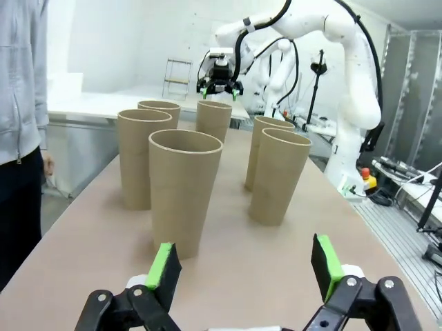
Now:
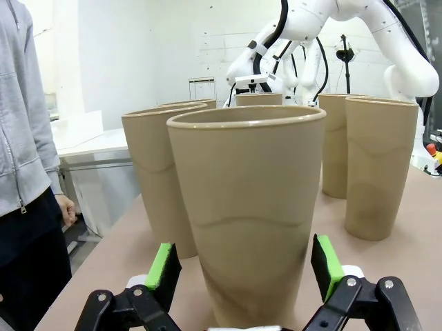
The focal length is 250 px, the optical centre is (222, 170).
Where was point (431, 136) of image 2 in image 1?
[373, 161]
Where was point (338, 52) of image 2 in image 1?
[312, 64]
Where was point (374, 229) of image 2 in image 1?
[266, 218]
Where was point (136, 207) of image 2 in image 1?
[109, 171]
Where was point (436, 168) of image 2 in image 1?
[366, 190]
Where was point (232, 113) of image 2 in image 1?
[183, 134]
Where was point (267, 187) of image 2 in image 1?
[186, 178]
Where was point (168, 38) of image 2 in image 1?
[158, 11]
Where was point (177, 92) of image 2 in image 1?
[154, 64]
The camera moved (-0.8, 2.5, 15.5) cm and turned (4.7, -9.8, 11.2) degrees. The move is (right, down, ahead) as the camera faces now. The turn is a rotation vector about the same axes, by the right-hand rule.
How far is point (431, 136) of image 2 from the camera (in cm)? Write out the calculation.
In image 1: (373, 161)
Lens distortion: too large to triangulate
Depth by eye ≈ 88.1 cm
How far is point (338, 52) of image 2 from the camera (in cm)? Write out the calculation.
In image 1: (312, 64)
Lens distortion: too large to triangulate
Depth by eye ≈ 180.1 cm
